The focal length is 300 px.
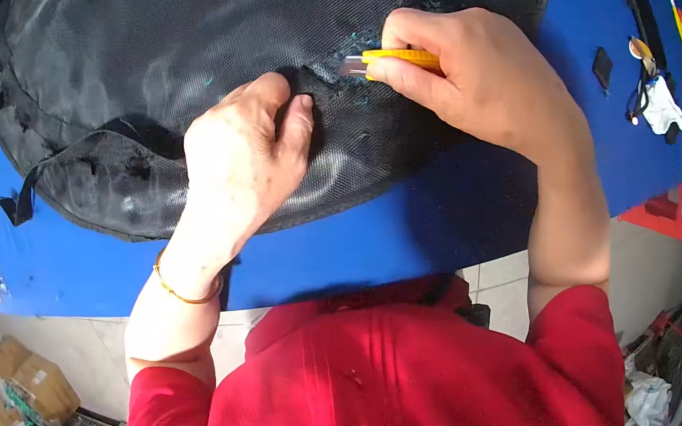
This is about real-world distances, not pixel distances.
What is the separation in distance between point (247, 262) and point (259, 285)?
2.7 cm

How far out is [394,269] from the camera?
0.943ft

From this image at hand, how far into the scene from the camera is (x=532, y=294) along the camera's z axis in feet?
0.930

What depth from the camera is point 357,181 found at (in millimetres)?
255

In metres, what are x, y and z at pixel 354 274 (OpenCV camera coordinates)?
(0.014, 0.060, 0.287)

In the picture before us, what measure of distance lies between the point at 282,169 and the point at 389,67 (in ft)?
0.325

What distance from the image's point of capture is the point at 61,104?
217 mm

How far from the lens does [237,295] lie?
289 mm

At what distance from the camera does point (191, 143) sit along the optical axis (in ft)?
0.630

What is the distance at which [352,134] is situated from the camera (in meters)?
0.240

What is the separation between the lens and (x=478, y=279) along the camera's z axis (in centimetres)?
108.1

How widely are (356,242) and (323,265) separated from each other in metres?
0.039

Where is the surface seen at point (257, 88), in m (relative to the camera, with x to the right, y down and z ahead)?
(-0.053, -0.084, 0.181)

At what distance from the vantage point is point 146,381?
0.212 metres

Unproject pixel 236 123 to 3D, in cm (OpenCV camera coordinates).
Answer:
(-6.2, -5.6, 16.8)
